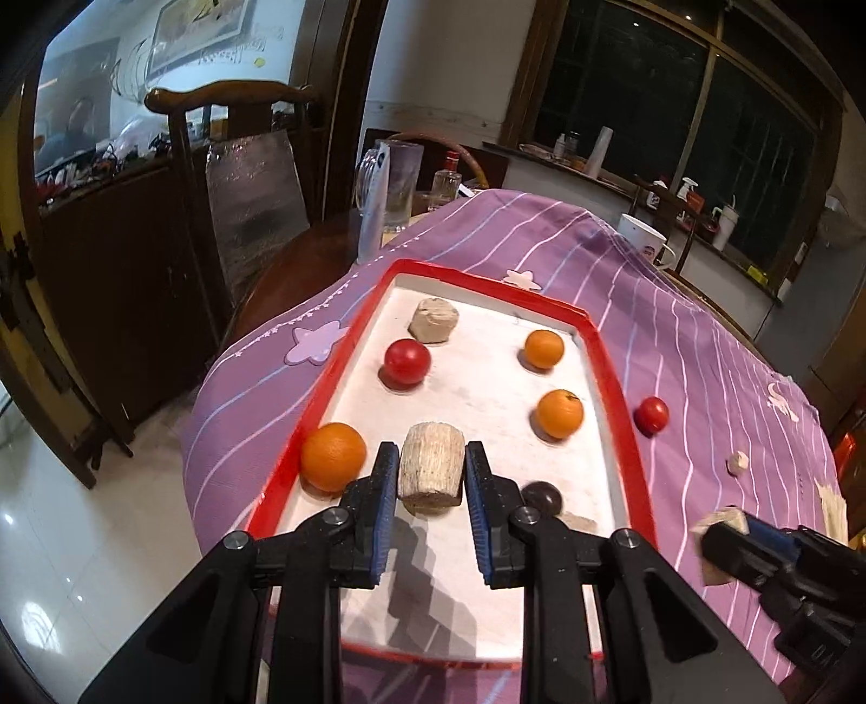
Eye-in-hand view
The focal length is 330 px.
Compute the position of the white mug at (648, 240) relative to the camera in centimeters. Axis convention: x right, y down, z forward.
[40.1, -23.1, 49.0]
xyz of the pale chunk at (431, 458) relative to the camera, in centimeters, axes x right, y down, z forward.
[0.0, 3.1, 10.7]
